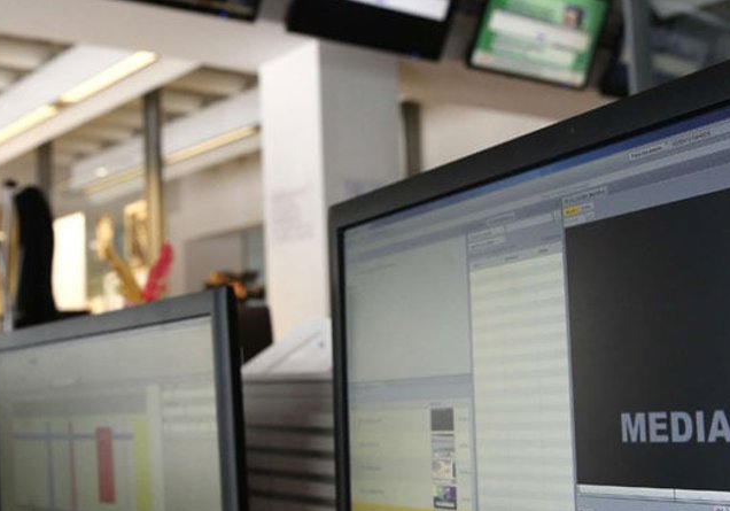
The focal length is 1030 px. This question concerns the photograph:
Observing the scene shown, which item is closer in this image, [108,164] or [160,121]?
[160,121]

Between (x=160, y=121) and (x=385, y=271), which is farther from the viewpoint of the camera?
(x=160, y=121)

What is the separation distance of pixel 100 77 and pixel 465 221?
5.29 meters

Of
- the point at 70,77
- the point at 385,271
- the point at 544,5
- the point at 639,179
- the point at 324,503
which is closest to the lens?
the point at 639,179

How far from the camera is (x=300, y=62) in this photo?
15.0 feet

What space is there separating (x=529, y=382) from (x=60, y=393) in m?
0.62

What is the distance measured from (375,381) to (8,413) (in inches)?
23.1

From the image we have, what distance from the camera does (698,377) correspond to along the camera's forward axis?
0.52 m

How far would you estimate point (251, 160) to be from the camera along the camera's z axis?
829 centimetres

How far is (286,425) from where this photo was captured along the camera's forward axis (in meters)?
1.13

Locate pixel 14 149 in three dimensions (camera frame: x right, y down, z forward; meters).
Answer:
(-2.40, -0.72, 7.30)

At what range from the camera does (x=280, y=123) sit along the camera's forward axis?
469cm

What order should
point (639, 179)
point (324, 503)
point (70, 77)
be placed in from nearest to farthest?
1. point (639, 179)
2. point (324, 503)
3. point (70, 77)

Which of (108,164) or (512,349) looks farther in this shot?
(108,164)

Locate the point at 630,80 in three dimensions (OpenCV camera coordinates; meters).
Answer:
(0.94, -0.62, 3.60)

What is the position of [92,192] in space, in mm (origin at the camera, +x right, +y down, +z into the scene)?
(-2365, -547, 9204)

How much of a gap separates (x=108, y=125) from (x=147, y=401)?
7.09 meters

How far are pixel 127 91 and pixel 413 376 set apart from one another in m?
5.43

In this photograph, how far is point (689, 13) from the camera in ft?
11.6

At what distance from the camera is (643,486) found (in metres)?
0.54

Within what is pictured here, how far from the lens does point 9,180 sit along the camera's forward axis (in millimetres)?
1783

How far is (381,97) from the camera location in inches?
185

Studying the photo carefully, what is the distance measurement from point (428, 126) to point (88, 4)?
295 centimetres
